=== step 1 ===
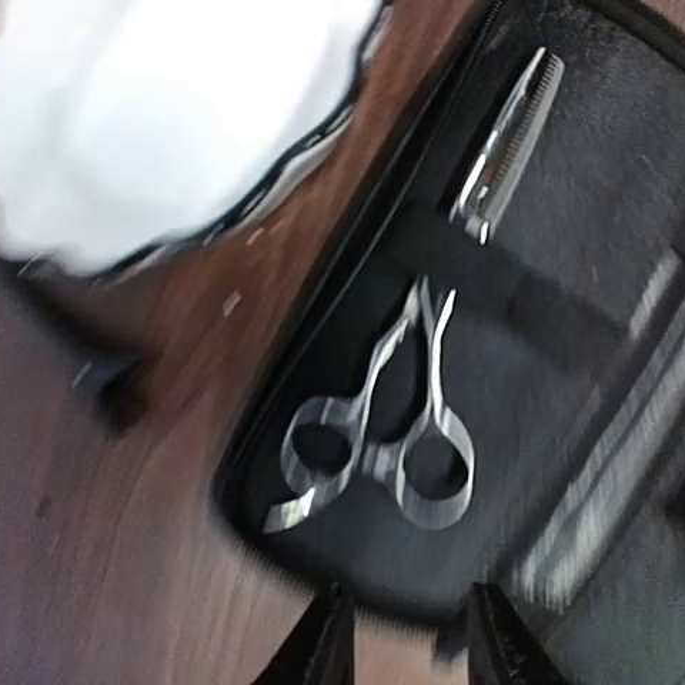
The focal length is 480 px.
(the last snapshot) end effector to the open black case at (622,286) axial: 6.8 cm.
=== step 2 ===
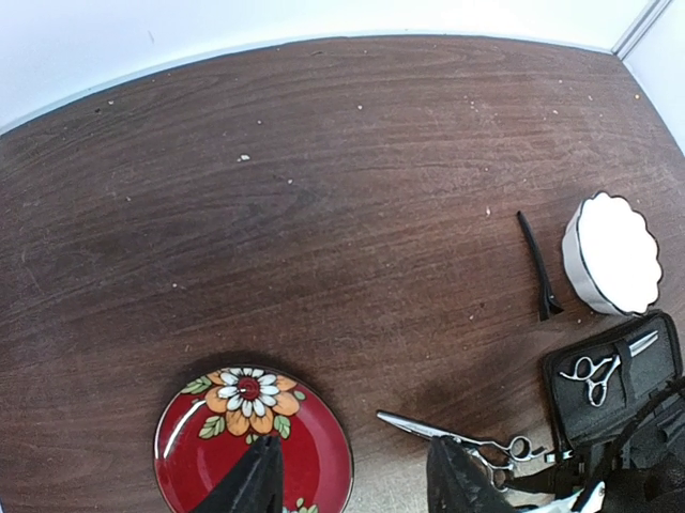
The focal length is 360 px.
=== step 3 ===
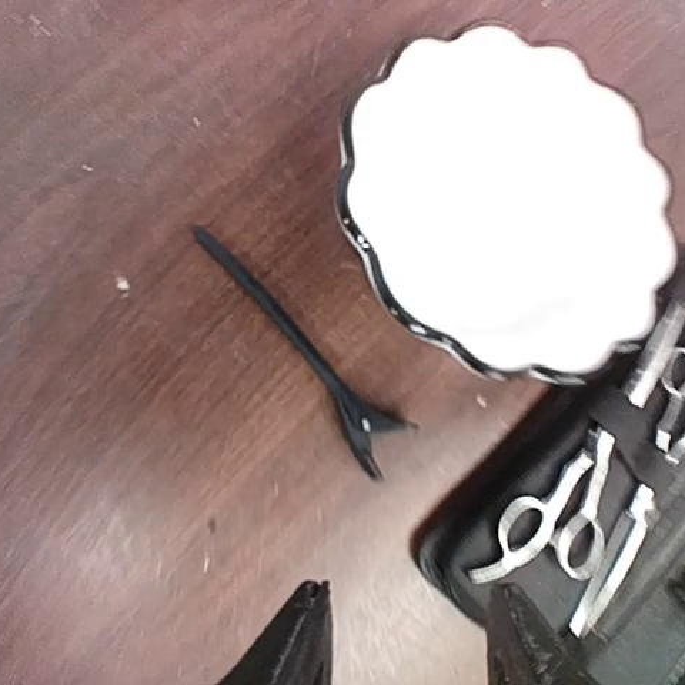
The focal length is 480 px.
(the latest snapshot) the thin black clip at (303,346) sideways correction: Left 4.0 cm.
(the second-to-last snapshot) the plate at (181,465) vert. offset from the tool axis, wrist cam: Down 15.9 cm.
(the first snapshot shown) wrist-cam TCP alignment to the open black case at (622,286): Right 6.4 cm, up 5.1 cm.
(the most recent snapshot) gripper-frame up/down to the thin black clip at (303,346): Up 1.7 cm.
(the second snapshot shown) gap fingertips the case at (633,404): 37.6 cm.
